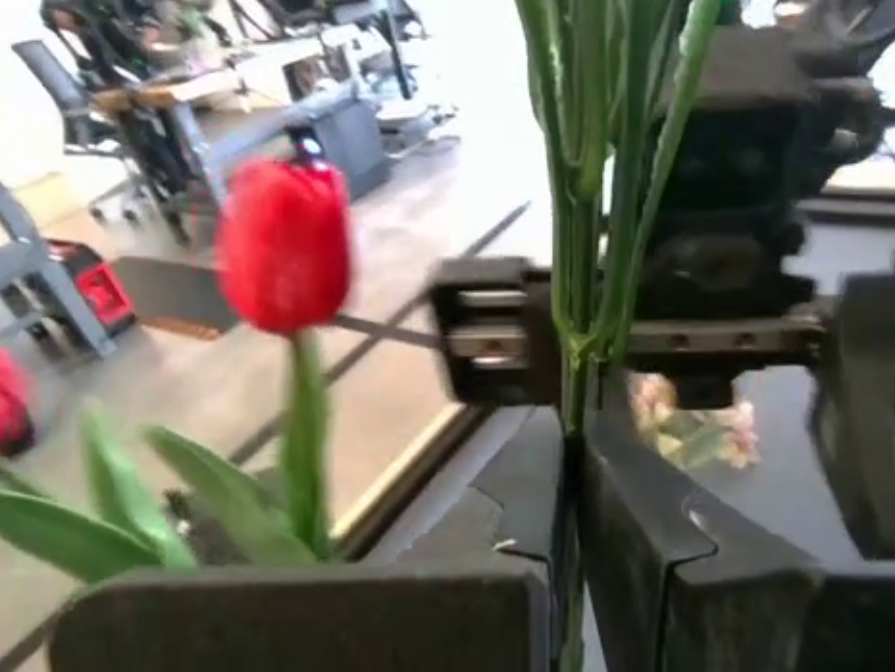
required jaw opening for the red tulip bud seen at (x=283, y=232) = 33 mm
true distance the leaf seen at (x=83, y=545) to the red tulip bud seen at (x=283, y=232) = 115 mm
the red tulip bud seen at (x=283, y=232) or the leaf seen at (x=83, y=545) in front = the red tulip bud
